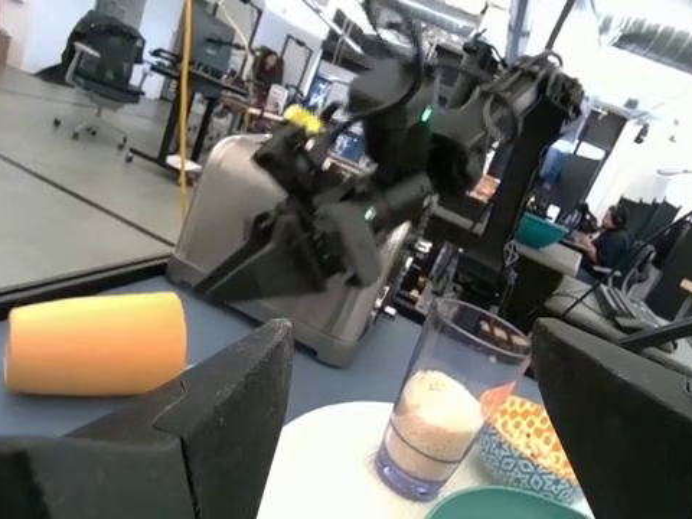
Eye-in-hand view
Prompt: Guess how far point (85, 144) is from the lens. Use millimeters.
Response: 4540 millimeters.

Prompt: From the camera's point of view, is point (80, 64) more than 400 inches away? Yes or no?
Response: No.

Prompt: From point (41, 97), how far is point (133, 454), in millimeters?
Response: 6226 millimeters.

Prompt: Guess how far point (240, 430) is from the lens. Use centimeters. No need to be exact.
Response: 8 centimeters.

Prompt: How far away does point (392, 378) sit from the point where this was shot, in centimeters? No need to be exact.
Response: 56 centimeters.

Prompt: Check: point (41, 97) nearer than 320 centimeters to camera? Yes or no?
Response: No.

